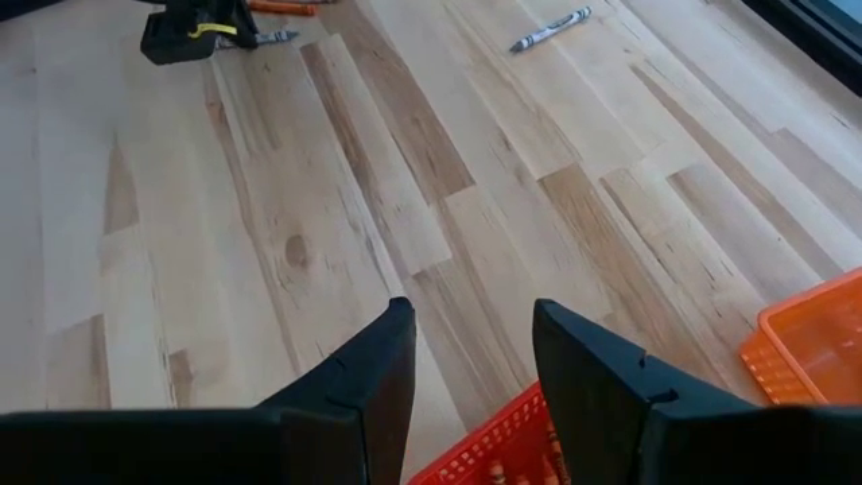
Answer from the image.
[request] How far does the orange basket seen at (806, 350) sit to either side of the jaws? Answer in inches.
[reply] right 8.9
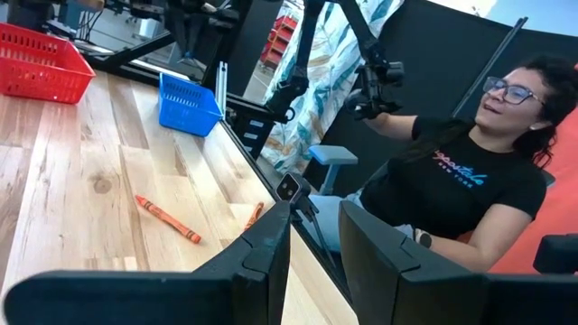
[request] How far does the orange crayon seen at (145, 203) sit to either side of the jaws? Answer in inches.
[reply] left 7.2
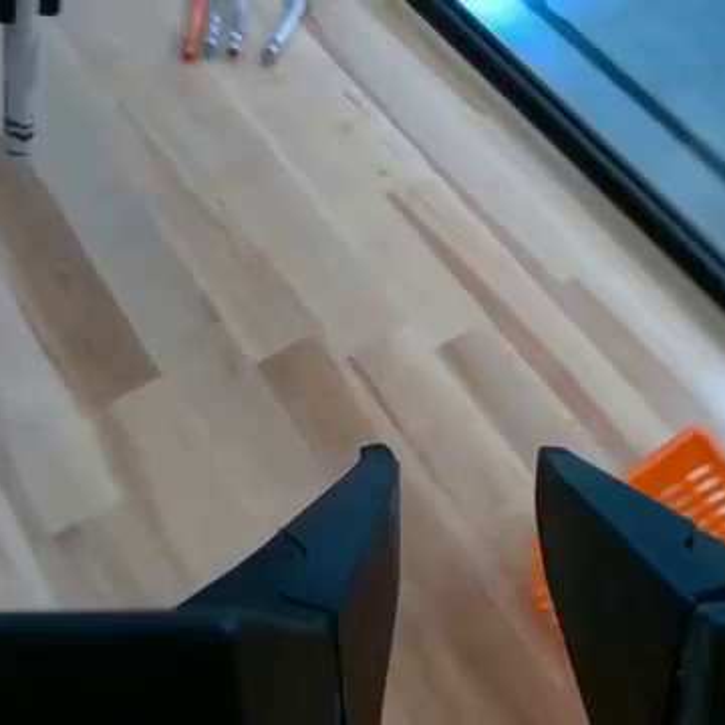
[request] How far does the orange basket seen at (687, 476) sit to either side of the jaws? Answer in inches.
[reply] right 4.9
